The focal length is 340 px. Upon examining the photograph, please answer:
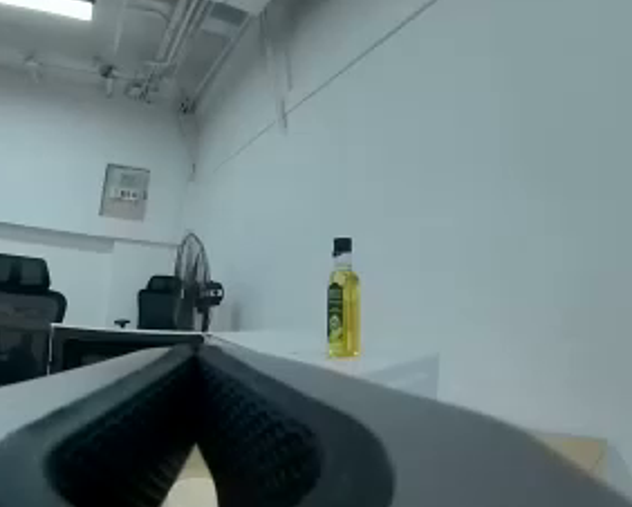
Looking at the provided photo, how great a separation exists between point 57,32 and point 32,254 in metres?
2.08

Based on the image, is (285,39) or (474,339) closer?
(474,339)

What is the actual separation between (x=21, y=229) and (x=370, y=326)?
9.752 feet

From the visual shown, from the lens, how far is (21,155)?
2203mm

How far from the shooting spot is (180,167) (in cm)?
313.3

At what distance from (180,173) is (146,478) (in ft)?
11.22

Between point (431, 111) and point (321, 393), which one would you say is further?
point (431, 111)

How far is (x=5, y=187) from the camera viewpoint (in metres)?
2.14

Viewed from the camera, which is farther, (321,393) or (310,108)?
(310,108)

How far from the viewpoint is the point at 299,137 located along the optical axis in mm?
1794

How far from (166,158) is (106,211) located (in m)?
0.83

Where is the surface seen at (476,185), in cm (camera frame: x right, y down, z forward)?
(49.9, -19.0, 104.9)

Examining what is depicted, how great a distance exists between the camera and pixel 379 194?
1354 mm

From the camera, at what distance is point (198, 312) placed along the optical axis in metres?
2.08

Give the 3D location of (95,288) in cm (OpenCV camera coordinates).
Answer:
(-197.3, 40.7, 270.2)

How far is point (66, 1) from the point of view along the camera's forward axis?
4.287ft

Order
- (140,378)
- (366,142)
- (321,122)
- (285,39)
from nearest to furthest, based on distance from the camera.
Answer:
(140,378) → (366,142) → (321,122) → (285,39)

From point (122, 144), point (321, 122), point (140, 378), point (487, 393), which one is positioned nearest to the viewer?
point (140, 378)

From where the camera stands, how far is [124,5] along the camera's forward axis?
166.7 cm

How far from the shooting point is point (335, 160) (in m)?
1.57

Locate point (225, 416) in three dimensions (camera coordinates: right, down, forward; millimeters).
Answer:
(-24, 49, 98)

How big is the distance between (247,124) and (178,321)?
1483 millimetres

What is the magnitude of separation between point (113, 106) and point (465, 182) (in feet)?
10.49
